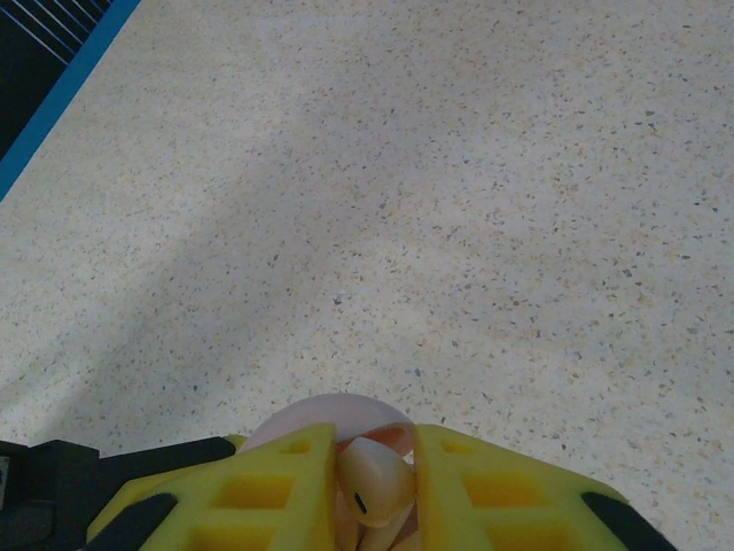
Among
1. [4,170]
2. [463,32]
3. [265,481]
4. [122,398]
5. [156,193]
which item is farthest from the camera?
[4,170]

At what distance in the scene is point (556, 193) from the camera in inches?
10.54

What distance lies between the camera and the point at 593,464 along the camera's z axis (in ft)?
0.682

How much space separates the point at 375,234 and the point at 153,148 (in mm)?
272

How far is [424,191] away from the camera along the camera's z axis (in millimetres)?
302

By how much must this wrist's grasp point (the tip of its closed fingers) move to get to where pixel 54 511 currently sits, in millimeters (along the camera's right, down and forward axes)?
(-72, 17, 7)

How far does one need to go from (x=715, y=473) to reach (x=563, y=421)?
6.2 centimetres

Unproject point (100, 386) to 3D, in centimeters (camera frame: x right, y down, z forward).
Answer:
(-20.3, 8.0, 33.7)

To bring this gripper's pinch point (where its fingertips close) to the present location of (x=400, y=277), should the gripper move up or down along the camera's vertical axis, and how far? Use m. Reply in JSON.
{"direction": "up", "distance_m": 0.036}

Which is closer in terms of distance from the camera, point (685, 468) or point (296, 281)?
point (685, 468)

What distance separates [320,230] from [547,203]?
0.151 m

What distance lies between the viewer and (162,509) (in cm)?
6.0

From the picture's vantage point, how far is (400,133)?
33.0 cm

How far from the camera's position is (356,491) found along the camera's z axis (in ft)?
0.291

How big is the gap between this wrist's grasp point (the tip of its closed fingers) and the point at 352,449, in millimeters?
6

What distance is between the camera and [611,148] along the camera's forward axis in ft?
0.875

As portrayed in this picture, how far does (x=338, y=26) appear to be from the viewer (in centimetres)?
40.7

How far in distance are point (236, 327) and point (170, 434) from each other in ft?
0.269

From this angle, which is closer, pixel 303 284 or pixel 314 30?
pixel 303 284

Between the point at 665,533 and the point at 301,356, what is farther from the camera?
the point at 301,356

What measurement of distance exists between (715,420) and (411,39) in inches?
13.06

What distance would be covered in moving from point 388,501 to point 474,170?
24.7 cm

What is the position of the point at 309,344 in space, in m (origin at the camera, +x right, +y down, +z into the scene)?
(-0.038, 0.041, 0.287)

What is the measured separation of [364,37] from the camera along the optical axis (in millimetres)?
389

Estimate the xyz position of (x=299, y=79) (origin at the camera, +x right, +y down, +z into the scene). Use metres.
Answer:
(-0.061, -0.178, 0.397)

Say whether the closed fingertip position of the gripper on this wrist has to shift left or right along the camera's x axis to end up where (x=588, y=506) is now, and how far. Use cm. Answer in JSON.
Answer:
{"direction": "right", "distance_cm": 2.8}

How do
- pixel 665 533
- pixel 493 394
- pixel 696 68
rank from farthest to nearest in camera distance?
1. pixel 696 68
2. pixel 493 394
3. pixel 665 533
